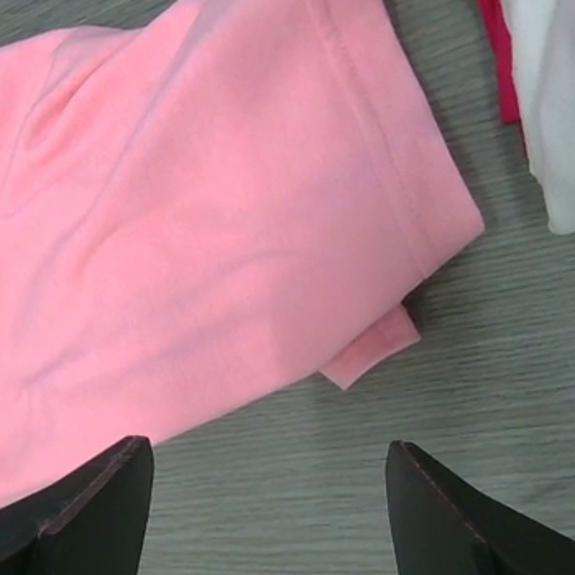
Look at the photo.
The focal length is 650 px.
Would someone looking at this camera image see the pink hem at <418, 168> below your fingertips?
No
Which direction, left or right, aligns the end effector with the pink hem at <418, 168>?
right
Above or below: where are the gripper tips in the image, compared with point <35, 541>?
Above
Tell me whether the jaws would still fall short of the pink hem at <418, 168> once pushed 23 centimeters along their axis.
No
